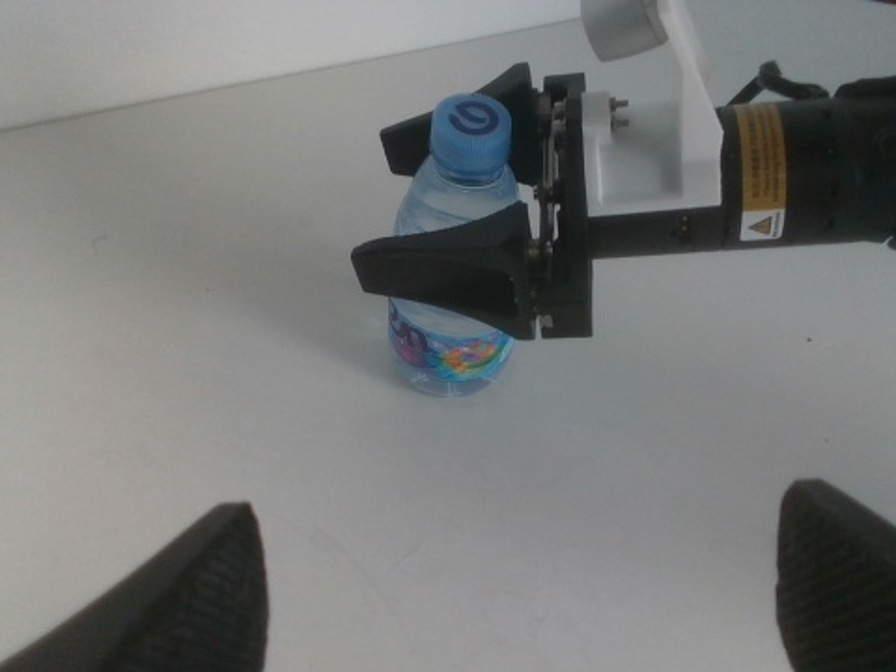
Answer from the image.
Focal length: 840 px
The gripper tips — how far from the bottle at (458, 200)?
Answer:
23.9 centimeters
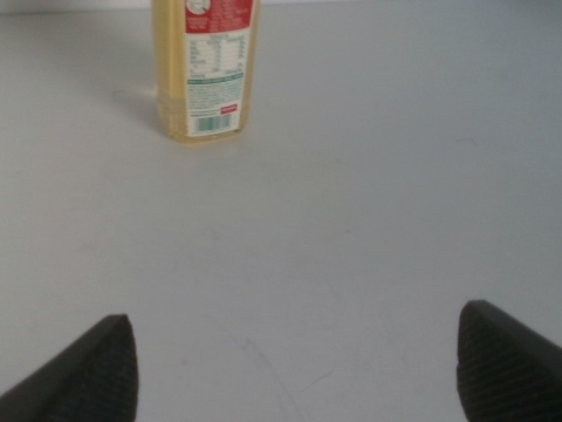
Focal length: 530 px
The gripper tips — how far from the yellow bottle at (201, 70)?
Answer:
25.0 centimeters
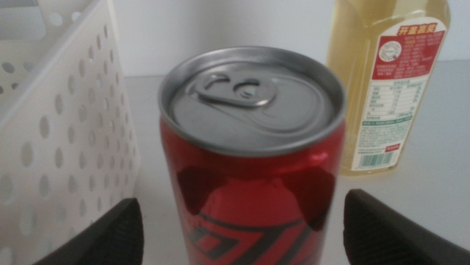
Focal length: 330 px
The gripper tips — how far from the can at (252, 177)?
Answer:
6.2 centimeters
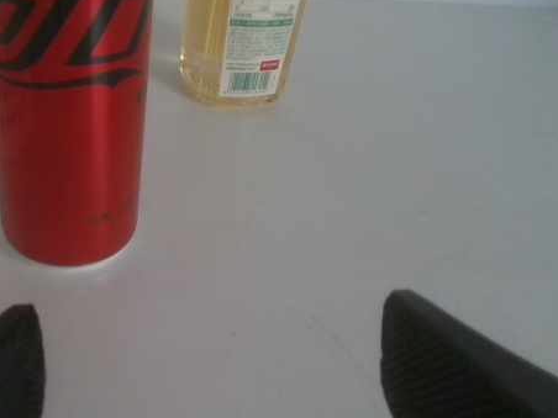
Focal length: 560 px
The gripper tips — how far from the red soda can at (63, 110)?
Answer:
9.4 centimeters
